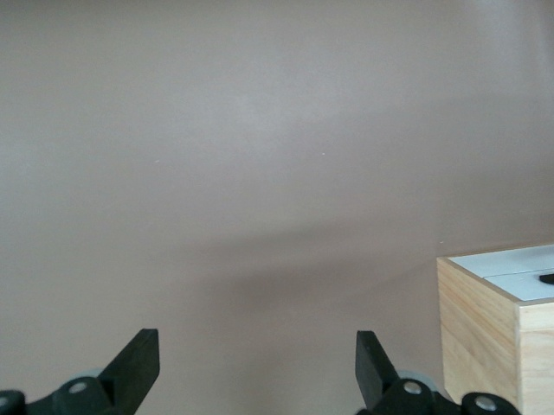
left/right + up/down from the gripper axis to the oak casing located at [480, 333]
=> right 29.5 cm, down 13.8 cm
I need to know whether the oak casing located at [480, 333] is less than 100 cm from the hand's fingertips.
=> yes
